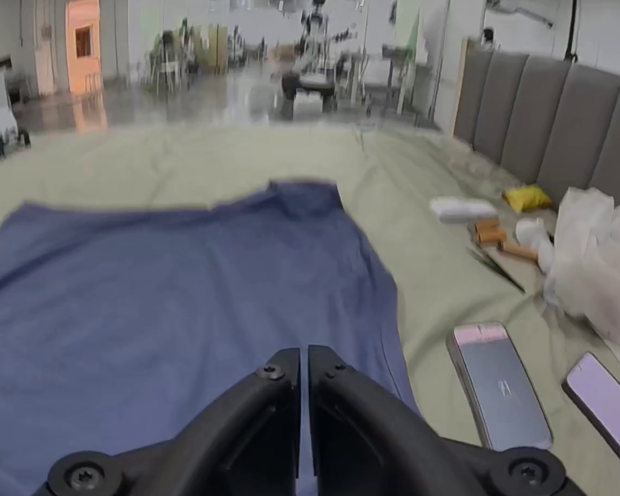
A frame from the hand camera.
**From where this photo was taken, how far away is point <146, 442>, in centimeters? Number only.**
20.1

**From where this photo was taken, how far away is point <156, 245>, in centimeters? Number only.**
40.7

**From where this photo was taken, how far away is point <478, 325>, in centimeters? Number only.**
32.6

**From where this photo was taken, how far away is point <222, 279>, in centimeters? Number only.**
37.0

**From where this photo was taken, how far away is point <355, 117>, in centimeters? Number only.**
325.9

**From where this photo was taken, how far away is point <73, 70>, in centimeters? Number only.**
481.2

